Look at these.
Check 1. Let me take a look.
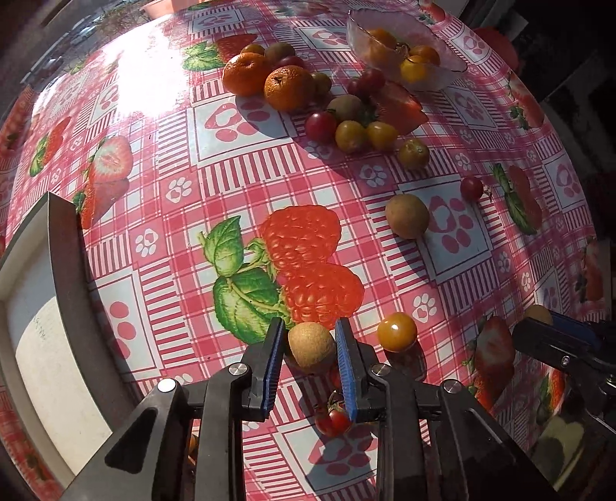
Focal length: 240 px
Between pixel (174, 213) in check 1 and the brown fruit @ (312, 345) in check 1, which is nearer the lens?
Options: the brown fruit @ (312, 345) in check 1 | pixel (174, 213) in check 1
the brown fruit @ (312, 345) in check 1
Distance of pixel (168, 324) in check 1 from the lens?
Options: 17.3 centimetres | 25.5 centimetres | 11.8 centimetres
11.8 centimetres
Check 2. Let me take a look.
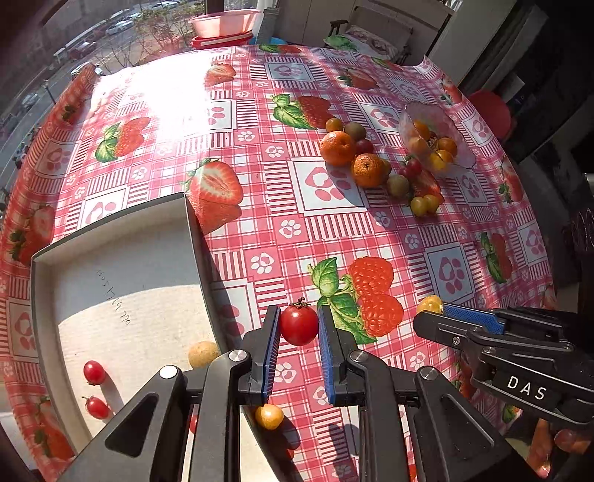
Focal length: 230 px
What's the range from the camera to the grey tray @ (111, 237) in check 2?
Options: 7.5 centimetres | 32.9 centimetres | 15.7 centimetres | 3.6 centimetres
15.7 centimetres
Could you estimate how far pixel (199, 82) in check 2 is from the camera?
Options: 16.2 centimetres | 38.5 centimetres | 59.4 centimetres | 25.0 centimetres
25.0 centimetres
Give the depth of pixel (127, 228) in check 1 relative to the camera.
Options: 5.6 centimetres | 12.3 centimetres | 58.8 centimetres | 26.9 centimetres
12.3 centimetres
